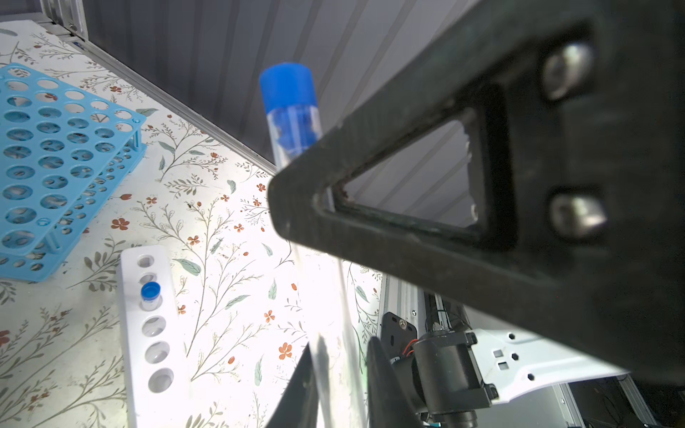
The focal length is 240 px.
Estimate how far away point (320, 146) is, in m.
0.058
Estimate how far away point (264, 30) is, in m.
0.392
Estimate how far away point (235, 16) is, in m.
0.389
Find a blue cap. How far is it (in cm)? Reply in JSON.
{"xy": [286, 82], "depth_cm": 6.5}
